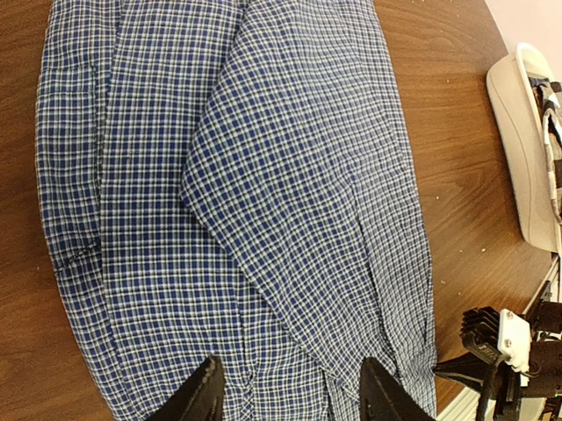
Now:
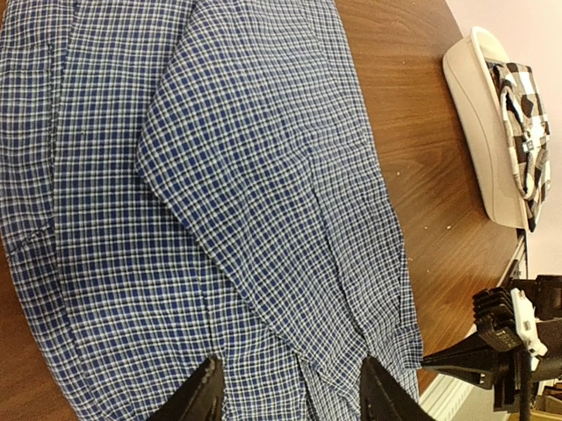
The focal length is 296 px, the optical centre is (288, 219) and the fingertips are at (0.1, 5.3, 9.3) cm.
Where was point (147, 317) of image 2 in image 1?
[186, 330]
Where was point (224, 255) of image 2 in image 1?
[263, 280]
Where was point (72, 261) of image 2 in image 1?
[117, 278]
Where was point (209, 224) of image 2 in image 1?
[251, 250]
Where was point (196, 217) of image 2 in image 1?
[238, 243]
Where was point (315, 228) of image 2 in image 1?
[356, 255]
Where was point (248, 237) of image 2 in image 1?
[287, 262]
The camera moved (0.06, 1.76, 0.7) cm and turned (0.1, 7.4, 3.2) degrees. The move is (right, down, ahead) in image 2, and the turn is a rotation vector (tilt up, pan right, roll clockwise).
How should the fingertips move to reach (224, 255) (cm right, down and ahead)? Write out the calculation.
Match in image 1: (263, 280)
Lens distortion: small
Corrected for the turn = (263, 280) rotated by (-0.1, -7.4, -3.2) degrees = (227, 284)
Shift in y = 284 − 255 = 29 px
Pixels from centre = 284 − 219 = 65 px
Depth = (focal length × move down − pixels from centre × move ahead) / shift = (296 × 1.76 − 65 × 0.7) / 29 = (520.96 − 45.5) / 29 = 475.46 / 29 = 16.4 cm
Right of the camera = (x − centre x) × depth / focal length = (224 − 288) × 16.4 / 296 = -3.5 cm
Down from the camera = (y − centre y) × depth / focal length = (255 − 219) × 16.4 / 296 = 2.0 cm
Offset = (right, down, depth) − fingertips = (-3.5, 2.0, 16.4) − (0.1, 5.3, 9.3) = (-3.6, -3.3, 7.1) cm
Is that point where the fingertips would close? no
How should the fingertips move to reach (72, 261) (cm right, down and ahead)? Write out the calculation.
Match in image 1: (117, 278)
Lens distortion: noticeable, but triangulation still works here
Corrected for the turn = (117, 278) rotated by (-0.1, -7.4, -3.2) degrees = (66, 295)
Shift in y = 295 − 261 = 34 px
Pixels from centre = 295 − 219 = 76 px
Depth = (focal length × move down − pixels from centre × move ahead) / shift = (296 × 1.76 − 76 × 0.7) / 34 = (520.96 − 53.2) / 34 = 467.76 / 34 = 13.8 cm
Right of the camera ≈ -12.4 cm
Down from the camera ≈ 2.4 cm
Offset = (right, down, depth) − fingertips = (-12.4, 2.4, 13.8) − (0.1, 5.3, 9.3) = (-12.5, -2.9, 4.5) cm
Is that point where the fingertips would close? no
